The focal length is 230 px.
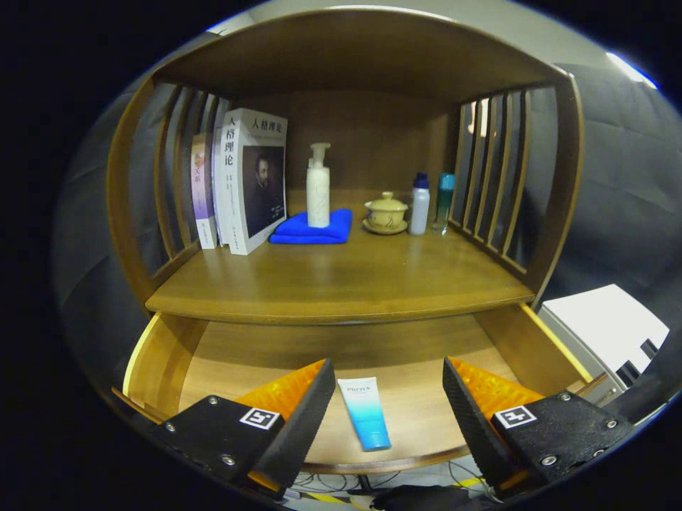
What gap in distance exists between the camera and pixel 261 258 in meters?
0.343

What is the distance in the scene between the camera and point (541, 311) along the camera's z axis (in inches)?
14.43

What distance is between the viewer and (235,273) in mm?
302

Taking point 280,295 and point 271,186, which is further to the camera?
point 271,186

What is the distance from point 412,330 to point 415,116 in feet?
1.652

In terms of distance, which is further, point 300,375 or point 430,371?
point 430,371

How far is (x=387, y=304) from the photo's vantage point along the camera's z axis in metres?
0.233

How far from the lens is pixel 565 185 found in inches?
6.24

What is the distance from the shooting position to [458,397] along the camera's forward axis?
85 millimetres

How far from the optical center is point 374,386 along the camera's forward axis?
0.240 meters

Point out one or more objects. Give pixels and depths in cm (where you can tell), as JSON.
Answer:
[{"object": "pulled-out drawer", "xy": [160, 355]}, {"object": "blue-and-white tube", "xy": [364, 413], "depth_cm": 20.3}, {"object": "countertop", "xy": [352, 284], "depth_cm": 27.5}, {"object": "white pump bottle", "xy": [317, 188], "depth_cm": 40.0}, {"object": "folded blue cloth", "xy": [313, 234], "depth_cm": 39.1}, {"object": "teal-capped bottle", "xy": [444, 202], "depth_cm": 42.5}]

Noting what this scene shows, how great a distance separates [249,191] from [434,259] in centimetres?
31.3

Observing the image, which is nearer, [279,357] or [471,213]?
[279,357]

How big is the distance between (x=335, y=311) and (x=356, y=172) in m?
0.373

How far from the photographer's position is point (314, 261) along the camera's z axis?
332mm

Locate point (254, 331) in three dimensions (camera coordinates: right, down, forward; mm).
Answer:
(-147, 138, 345)

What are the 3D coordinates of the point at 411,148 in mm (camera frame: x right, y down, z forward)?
(145, -277, 452)

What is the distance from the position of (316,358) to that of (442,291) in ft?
0.654
